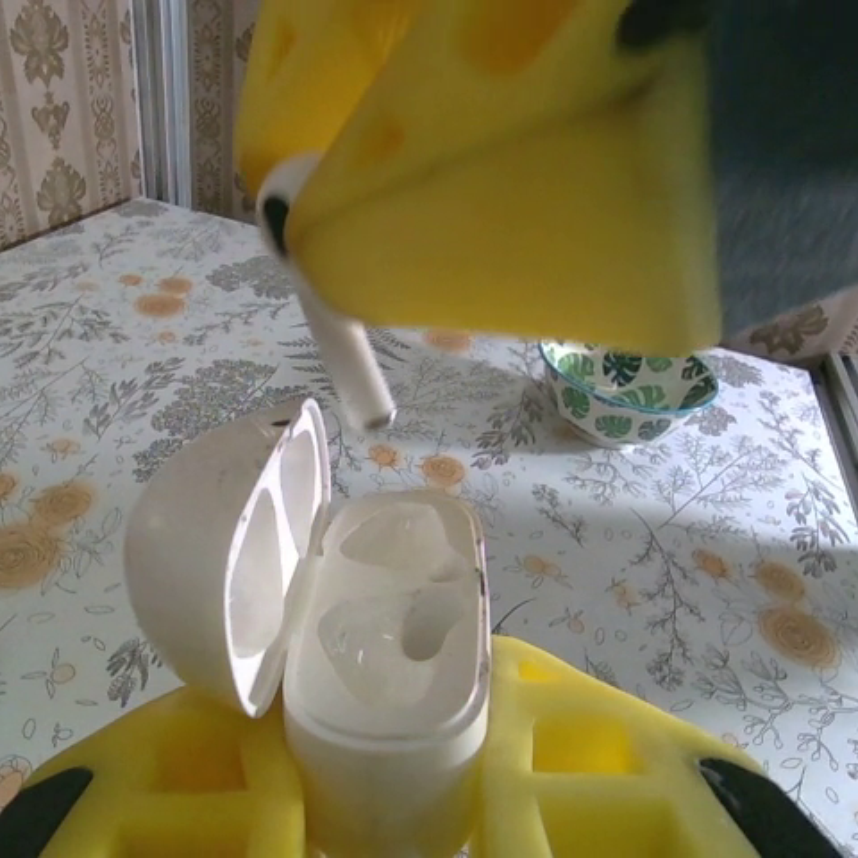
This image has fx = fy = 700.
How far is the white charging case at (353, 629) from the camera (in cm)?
7.2
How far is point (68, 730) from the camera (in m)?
0.272
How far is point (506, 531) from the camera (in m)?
0.400
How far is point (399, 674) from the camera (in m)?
0.067
